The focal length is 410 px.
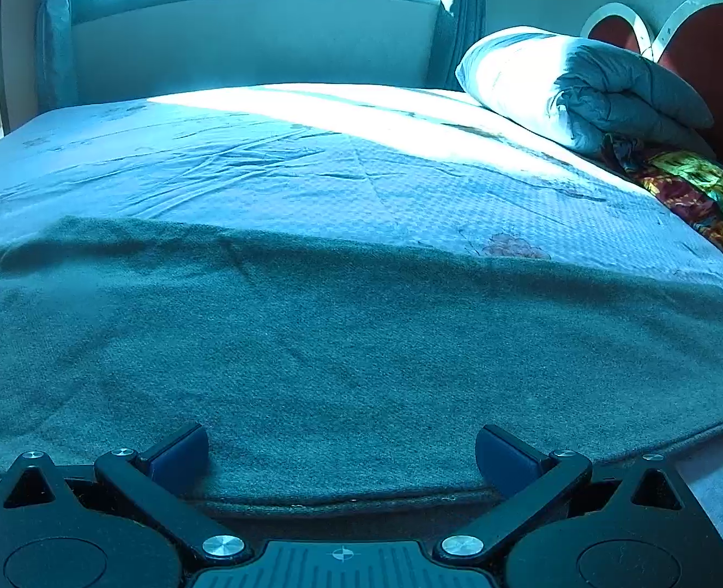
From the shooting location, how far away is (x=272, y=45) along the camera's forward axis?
140.3 cm

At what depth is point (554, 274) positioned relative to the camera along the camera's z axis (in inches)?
10.24

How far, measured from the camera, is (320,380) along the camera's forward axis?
0.597 feet

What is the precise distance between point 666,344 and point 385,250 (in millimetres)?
211

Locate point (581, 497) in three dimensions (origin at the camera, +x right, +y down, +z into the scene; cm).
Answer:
(5.3, 4.7, 7.8)

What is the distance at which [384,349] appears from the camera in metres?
0.20

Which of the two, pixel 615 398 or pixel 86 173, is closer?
pixel 615 398

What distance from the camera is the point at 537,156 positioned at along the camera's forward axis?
0.59 metres

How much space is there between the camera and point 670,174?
0.56 m

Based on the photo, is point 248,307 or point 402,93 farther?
point 402,93

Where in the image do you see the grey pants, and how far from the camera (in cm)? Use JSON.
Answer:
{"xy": [322, 346], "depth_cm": 19.9}

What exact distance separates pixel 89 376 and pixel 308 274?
0.439 feet

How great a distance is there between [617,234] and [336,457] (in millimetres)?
388

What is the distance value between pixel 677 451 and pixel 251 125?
65.4cm

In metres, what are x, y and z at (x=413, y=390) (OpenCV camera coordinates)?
(0.024, 0.044, 0.182)

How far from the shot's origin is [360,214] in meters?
0.34

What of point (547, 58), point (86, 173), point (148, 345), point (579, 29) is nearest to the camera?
point (148, 345)

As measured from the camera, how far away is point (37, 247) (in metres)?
0.23

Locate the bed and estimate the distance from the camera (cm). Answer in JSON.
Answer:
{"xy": [344, 172], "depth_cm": 43.2}
